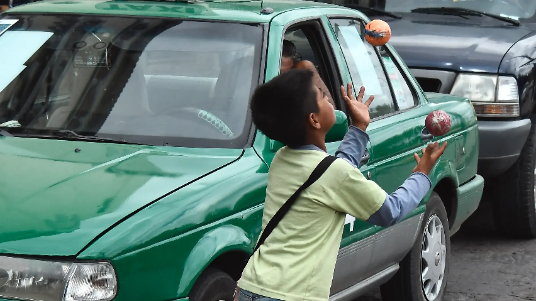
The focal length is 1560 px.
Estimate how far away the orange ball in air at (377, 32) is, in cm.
775.2
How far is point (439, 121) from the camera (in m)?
6.393
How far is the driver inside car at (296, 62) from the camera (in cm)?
725.8
